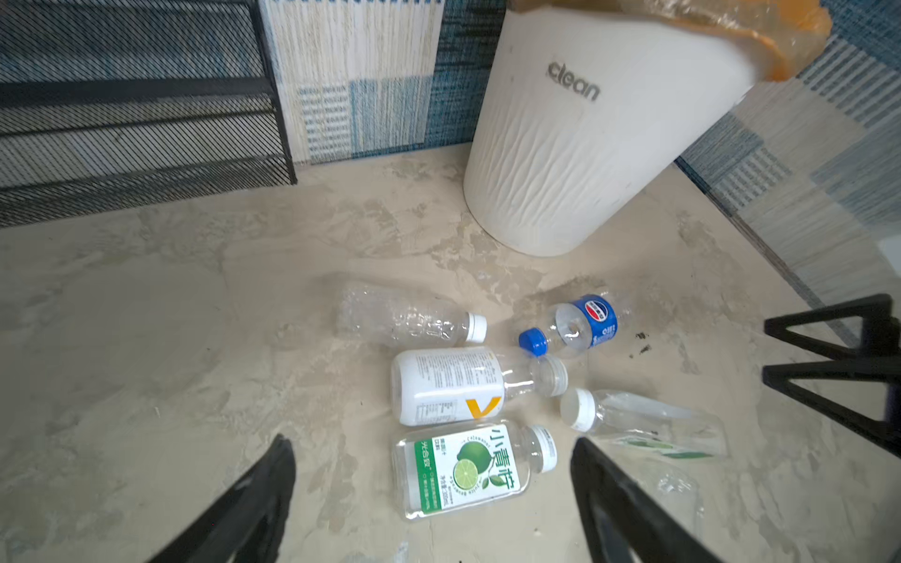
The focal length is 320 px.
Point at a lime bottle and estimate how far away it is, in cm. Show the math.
Position in the image: (464, 464)
Endpoints: (395, 479), (554, 444)
Size in pixels = sqrt((554 - 395)**2 + (479 - 444)**2) = 163 px
Real size ~ 15.6 cm
Distance from the camera = focal length * real size / size in pixels = 320 * 15.6 / 163 = 30.6 cm
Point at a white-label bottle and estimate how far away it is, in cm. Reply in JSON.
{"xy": [458, 384], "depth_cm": 29.6}
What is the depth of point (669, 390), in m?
0.408
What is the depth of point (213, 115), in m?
0.380
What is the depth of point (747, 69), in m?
0.234
